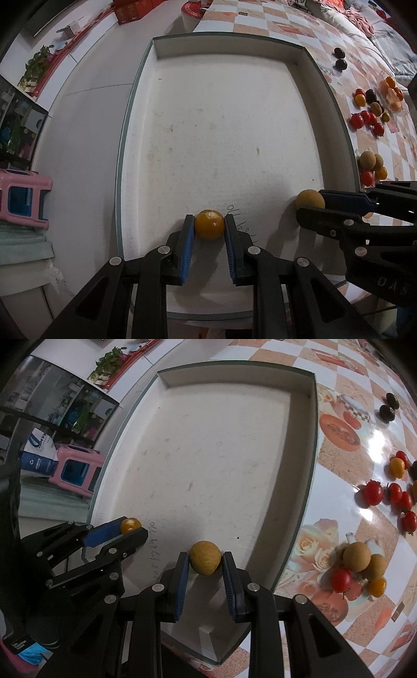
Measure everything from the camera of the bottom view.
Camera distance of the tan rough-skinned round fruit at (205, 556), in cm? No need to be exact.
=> 11 cm
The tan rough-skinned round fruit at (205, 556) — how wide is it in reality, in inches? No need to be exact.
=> 1 in
